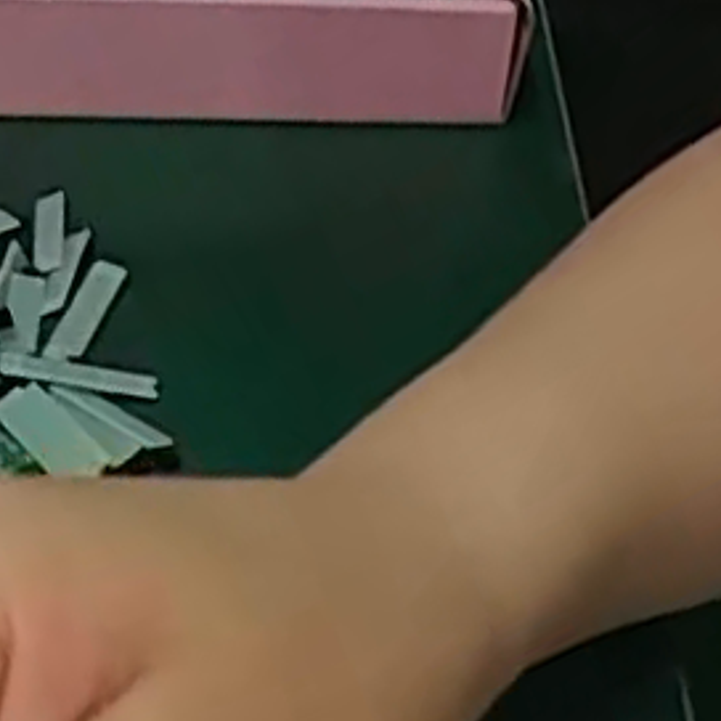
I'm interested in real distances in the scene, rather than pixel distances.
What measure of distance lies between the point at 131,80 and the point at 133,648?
305mm

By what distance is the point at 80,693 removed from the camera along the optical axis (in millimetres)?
159

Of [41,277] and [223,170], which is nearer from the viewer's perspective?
[41,277]

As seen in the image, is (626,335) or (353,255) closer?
(626,335)

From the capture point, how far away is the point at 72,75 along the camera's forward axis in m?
0.44

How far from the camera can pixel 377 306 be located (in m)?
0.51

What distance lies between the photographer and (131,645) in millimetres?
160

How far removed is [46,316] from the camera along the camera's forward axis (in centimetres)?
37.2

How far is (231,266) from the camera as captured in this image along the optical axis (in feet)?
1.59

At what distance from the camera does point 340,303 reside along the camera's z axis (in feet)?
1.67

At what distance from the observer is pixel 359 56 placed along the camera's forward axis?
448 mm

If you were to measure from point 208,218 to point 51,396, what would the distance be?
14.2cm

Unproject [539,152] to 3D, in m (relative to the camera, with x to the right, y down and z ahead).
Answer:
(0.056, -0.065, 0.483)

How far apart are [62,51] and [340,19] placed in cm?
7.9

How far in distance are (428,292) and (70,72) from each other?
0.462 feet

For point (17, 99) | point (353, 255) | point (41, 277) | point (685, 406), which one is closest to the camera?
point (685, 406)

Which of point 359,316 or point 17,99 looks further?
point 359,316

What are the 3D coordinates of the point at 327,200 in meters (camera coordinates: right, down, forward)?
(-0.010, -0.050, 0.481)

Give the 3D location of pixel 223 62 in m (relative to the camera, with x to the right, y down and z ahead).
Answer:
(-0.039, -0.085, 0.440)

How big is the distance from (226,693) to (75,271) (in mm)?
238

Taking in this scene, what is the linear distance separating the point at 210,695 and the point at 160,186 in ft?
1.05

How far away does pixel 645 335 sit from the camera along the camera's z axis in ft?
0.89

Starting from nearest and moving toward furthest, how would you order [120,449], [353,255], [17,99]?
[120,449] < [17,99] < [353,255]
